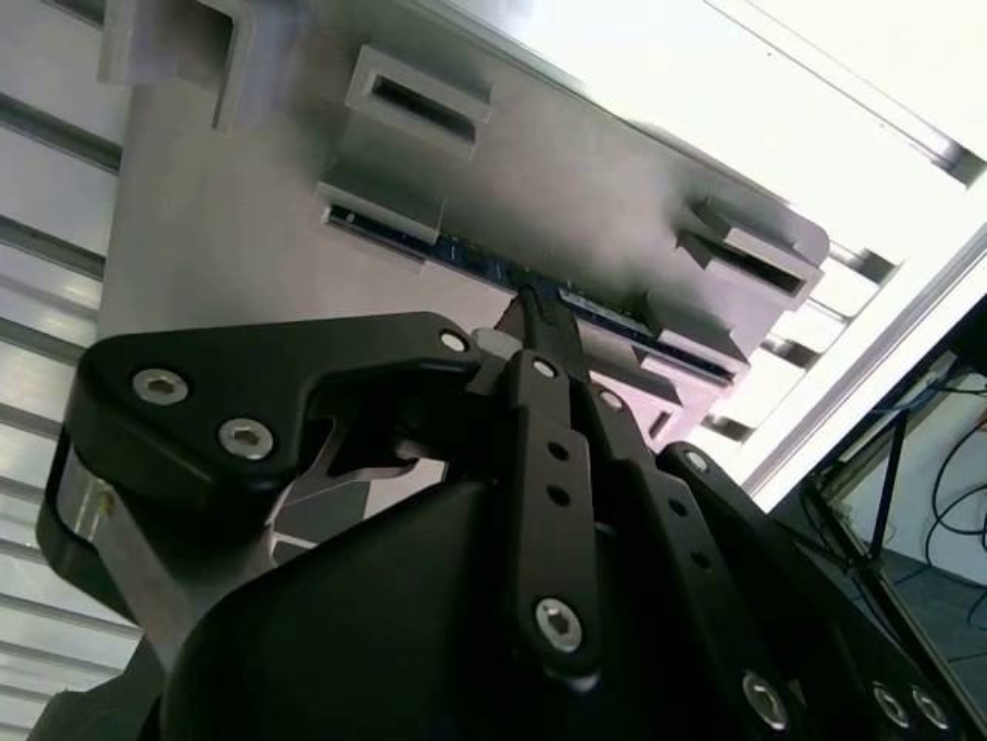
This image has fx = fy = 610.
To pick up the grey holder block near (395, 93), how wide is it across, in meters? 0.015
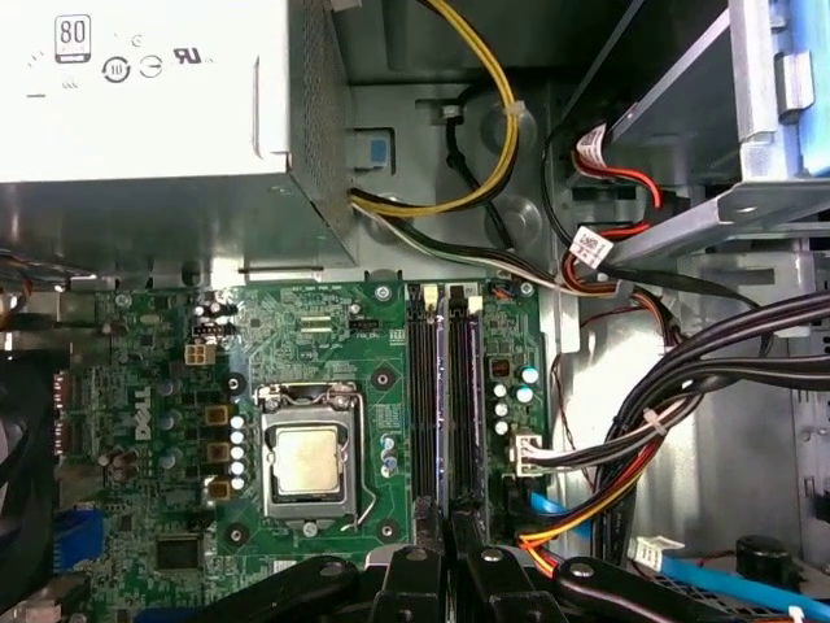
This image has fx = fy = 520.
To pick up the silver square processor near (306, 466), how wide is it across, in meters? 0.032
